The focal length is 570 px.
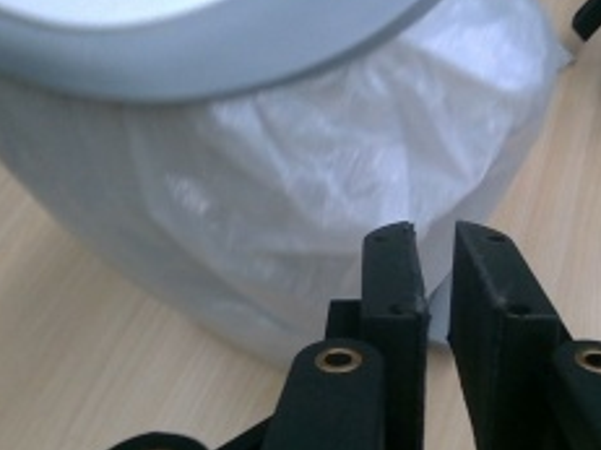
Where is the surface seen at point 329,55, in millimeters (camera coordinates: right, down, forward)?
(8, -43, 144)

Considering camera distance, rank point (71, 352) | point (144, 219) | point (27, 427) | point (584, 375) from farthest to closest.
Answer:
point (71, 352) → point (27, 427) → point (144, 219) → point (584, 375)

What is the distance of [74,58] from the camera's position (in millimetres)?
150

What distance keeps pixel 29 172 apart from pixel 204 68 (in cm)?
10.2

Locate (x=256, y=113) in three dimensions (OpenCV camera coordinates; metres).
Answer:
(-0.011, -0.028, 0.146)

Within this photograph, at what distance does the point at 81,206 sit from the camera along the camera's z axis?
0.21m

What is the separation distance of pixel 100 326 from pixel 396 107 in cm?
31.8

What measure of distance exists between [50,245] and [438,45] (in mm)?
386

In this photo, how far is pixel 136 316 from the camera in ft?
1.32

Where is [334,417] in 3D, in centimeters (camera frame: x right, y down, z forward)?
(0.4, 2.1, 6.0)

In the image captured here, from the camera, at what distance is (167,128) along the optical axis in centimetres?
15.4

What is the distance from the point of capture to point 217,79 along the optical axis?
0.472ft

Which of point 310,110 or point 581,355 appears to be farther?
point 310,110

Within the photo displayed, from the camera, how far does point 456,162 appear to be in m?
0.15

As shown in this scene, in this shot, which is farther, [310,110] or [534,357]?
[310,110]

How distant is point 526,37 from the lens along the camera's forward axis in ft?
0.50

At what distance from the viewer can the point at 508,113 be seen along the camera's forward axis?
14.7 centimetres

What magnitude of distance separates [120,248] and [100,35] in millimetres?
101

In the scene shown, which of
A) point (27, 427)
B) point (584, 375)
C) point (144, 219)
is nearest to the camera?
point (584, 375)

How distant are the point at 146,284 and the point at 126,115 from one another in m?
0.12

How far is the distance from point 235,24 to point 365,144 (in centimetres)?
4.5

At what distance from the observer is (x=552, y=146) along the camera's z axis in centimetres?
41.3
